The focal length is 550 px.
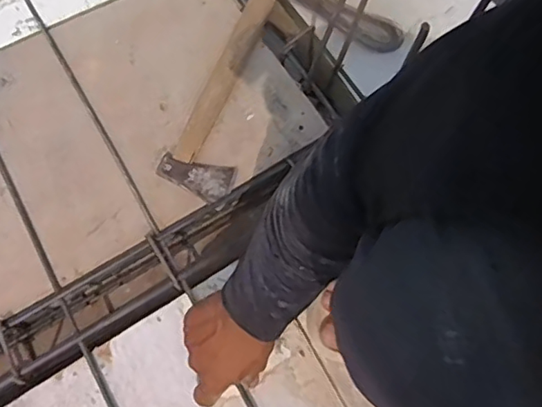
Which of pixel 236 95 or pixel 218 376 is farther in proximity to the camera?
pixel 236 95

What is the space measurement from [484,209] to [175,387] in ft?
1.587

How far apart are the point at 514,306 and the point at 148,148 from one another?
0.560m

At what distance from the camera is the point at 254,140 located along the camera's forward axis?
74.2 centimetres

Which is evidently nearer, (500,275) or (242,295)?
(500,275)

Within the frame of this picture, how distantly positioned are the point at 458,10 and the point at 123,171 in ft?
1.903

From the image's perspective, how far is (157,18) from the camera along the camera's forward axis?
2.616ft

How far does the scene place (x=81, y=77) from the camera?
74.5 centimetres

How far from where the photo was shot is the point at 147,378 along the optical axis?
2.134 ft

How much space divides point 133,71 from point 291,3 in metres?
0.267

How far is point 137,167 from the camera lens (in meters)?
0.717

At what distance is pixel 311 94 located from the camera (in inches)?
30.36

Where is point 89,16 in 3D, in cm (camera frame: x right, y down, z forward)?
(-27.2, -28.0, 77.5)

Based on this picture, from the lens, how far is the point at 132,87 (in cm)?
75.5

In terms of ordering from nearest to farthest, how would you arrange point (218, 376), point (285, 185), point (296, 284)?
1. point (285, 185)
2. point (296, 284)
3. point (218, 376)

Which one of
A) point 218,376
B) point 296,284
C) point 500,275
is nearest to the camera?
point 500,275

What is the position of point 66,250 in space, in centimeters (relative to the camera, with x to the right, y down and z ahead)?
(-25.0, 5.6, 67.3)

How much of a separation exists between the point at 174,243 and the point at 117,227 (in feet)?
0.393

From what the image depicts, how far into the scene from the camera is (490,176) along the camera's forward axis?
26.2 centimetres

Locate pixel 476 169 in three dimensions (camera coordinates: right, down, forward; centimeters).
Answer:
(9.3, -1.7, 26.5)

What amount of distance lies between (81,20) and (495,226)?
69.5cm

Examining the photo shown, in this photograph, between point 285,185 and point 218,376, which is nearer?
point 285,185

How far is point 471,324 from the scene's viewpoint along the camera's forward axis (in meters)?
0.248
